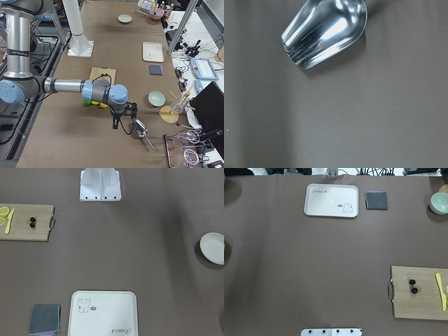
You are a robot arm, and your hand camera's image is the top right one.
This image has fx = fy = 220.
Input: Find the depth of the metal scoop seen at 326,26. I need it in inches. Answer in JSON.
Output: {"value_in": 13.3}
Input: What's the distance to the point at 250,9 from the camera position? I need it in inches. Answer in JSON.
Output: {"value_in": 14.5}
Input: What's the camera depth reading for the point at 267,3? I need it in inches. Answer in JSON.
Output: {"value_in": 14.5}
Input: Could you estimate how far the point at 417,5 is from the camera? I need it in inches. Answer in JSON.
Output: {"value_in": 14.6}
Input: Could you estimate how far the point at 302,124 is from the camera? I need it in inches. Answer in JSON.
Output: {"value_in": 14.6}
Input: Range to the point at 250,98? I need it in inches. Answer in JSON.
Output: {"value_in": 14.5}
